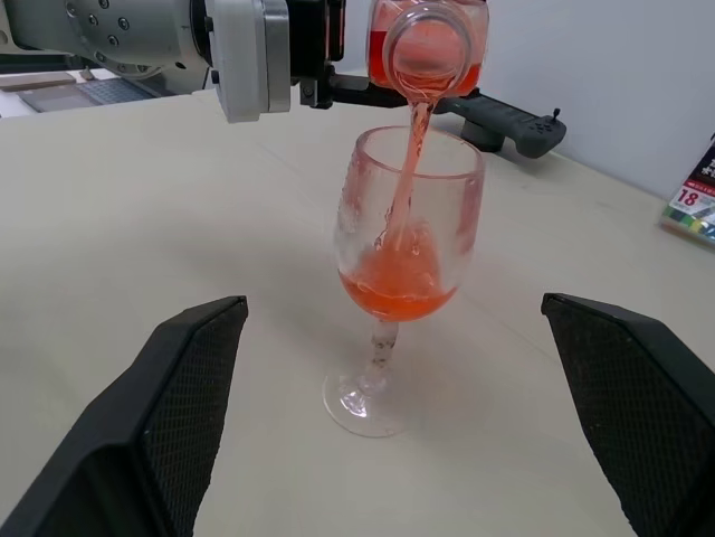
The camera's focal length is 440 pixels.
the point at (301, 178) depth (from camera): 506mm
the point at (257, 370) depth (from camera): 295mm
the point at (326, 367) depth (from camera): 303mm
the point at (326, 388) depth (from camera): 289mm
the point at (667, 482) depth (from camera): 64mm
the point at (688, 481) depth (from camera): 61mm
